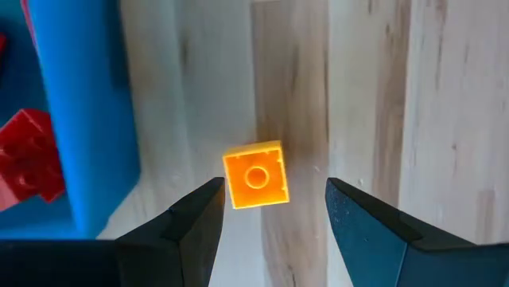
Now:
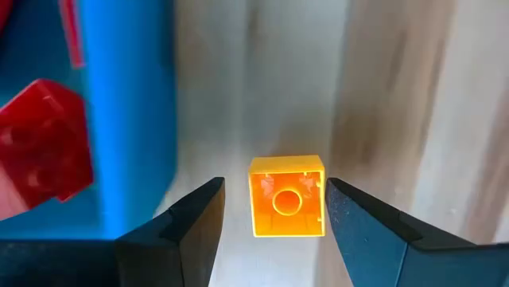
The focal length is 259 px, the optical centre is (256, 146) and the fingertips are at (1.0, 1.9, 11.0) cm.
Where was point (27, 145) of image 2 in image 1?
[15, 156]
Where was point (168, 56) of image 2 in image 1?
[121, 81]
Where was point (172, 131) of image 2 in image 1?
[131, 140]
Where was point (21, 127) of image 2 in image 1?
[12, 143]
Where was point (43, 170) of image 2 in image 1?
[28, 173]
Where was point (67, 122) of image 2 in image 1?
[46, 138]
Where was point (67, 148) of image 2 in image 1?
[47, 158]
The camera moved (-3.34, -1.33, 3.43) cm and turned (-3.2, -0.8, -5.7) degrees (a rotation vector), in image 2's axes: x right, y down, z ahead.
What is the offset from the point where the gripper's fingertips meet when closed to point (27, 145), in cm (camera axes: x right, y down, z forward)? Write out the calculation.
Same point in image 1: (15, 156)
Lens distortion: small
With the camera's turn undone = (15, 156) rotated by (3.2, 0.8, 5.7) degrees = (22, 118)
Disparity in y = 118 - 145 = -27 px
Pixels from centre = 118 - 146 = -28 px
Depth = (focal length * move down - pixels from centre * move ahead) / disparity = (259 * (-1.33) - (-28) * 3.43) / (-27) = (-344.47 - (-96.04)) / (-27) = -248.43 / (-27) = 9.2 cm
Right of the camera: about -8.3 cm
Down from the camera: about 0.0 cm
From the fingertips = (right, down, depth) - fingertips = (-8.3, 0.0, 9.2) - (1.0, 1.9, 11.0) = (-9.3, -1.9, -1.8) cm
Between the fingers? no
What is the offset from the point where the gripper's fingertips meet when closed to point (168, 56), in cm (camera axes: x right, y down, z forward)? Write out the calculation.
Same point in image 1: (121, 81)
Lens distortion: small
With the camera's turn undone = (121, 81) rotated by (3.2, 0.8, 5.7) degrees = (131, 53)
Disparity in x = 131 - 168 = -37 px
Pixels from centre = 131 - 256 = -125 px
Depth = (focal length * move right - pixels from centre * move ahead) / disparity = (259 * (-3.34) - (-125) * 3.43) / (-37) = (-865.06 - (-428.75)) / (-37) = -436.31 / (-37) = 11.8 cm
Right of the camera = (x - centre x) * depth / focal length = (168 - 256) * 11.8 / 259 = -4.0 cm
Down from the camera = (y - centre y) * depth / focal length = (56 - 146) * 11.8 / 259 = -4.1 cm
From the fingertips = (right, down, depth) - fingertips = (-4.0, -4.1, 11.8) - (1.0, 1.9, 11.0) = (-5.0, -6.0, 0.8) cm
Between the fingers? no
